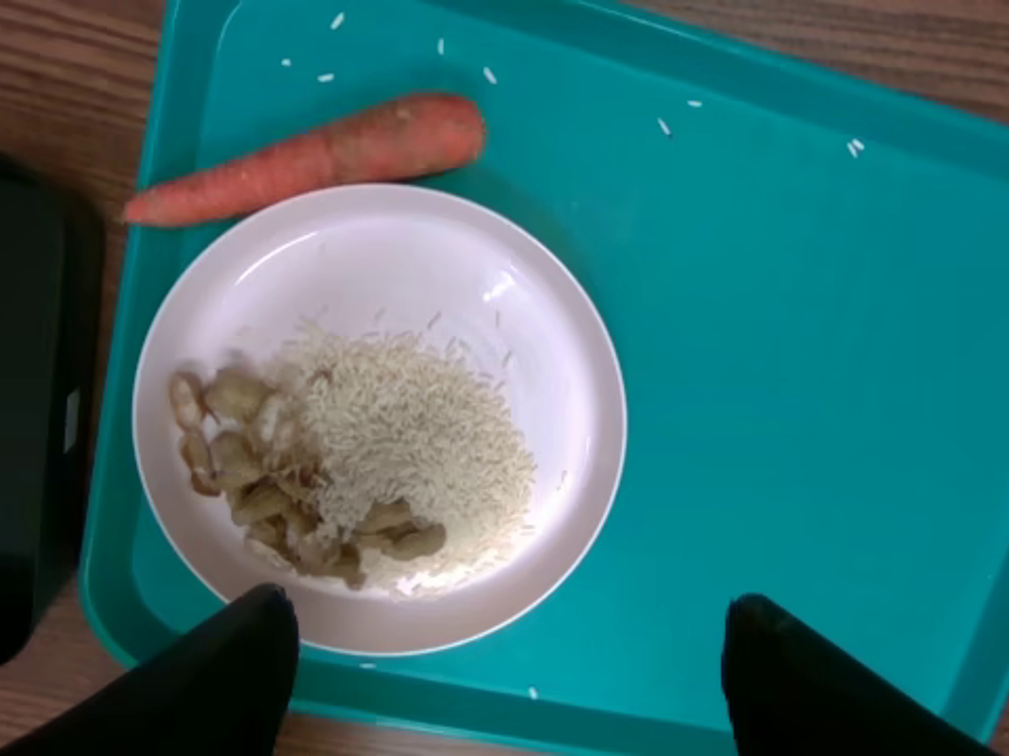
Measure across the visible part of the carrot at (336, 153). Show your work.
Physical size: about 12.3 cm
Edge pixels: (129, 201), (481, 120)
Size in the image = sqrt((481 - 129)^2 + (201 - 120)^2) = 361 px
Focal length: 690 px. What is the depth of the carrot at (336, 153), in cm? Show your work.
Distance = focal length * physical size / size in the image = 690 * 12.3 / 361 = 23.5 cm
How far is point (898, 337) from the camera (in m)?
0.292
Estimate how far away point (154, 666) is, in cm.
6.8
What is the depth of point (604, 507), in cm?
27.3
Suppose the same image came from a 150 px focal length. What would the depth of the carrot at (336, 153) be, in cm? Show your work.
Distance = focal length * physical size / size in the image = 150 * 12.3 / 361 = 5.1 cm
